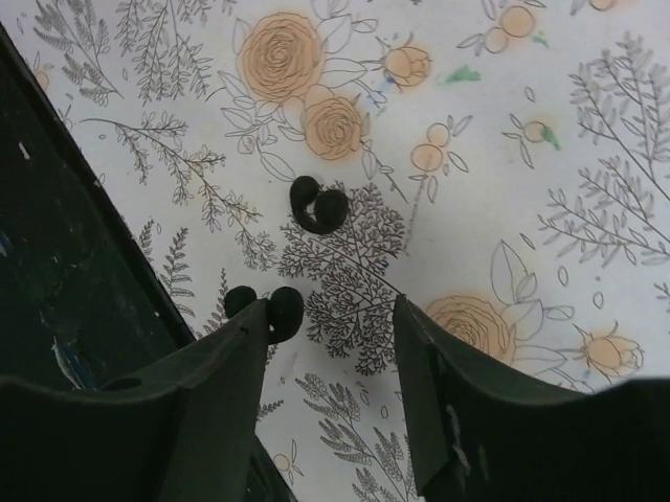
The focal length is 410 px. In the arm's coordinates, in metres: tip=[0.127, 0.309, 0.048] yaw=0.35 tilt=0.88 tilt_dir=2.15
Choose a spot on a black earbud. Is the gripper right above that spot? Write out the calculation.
Black earbud: at (331, 204)
Spot straight below the gripper: (353, 296)
Gap right in the picture ≈ -0.007 m
Gap up in the picture ≈ 0.040 m
Picture right, in the arm's axes = (cos(yaw), sin(yaw)) = (cos(0.35), sin(0.35)) = (0.939, 0.343)
Picture up, in the arm's axes = (-sin(yaw), cos(yaw)) = (-0.343, 0.939)
Move = gap right · picture right + gap up · picture up = -0.007 · (0.939, 0.343) + 0.040 · (-0.343, 0.939) = (-0.020, 0.035) m
Target = tip + move = (0.127, 0.309) + (-0.020, 0.035) = (0.107, 0.344) m
Distance to move = √((-0.020)² + 0.035²) = 0.040 m
Lined up (within 0.02 m)? 0.040 ≥ 0.02, so no
